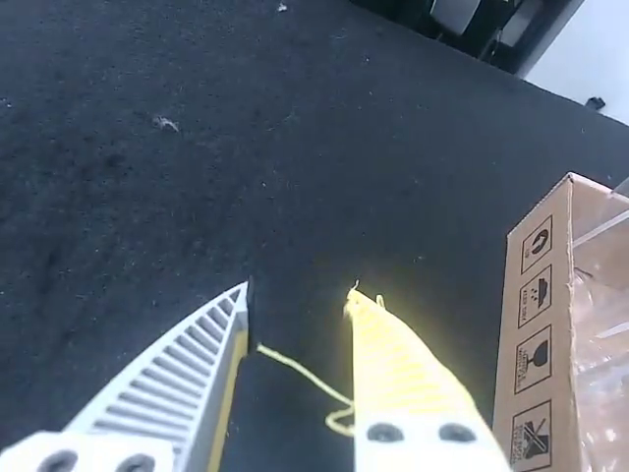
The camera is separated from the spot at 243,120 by 26.8 cm.
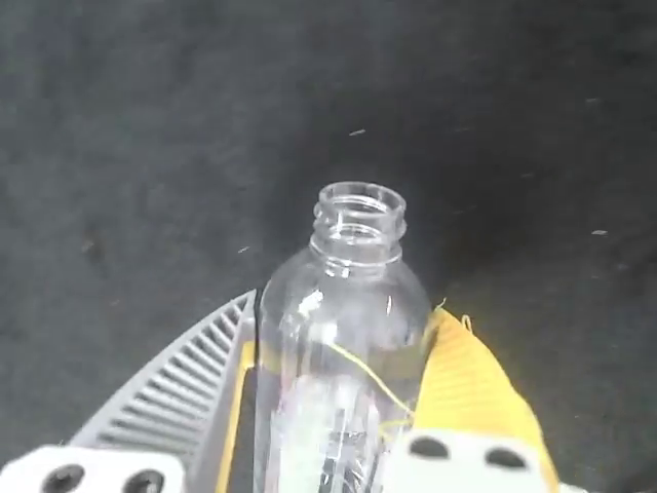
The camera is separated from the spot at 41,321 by 15.0 cm.
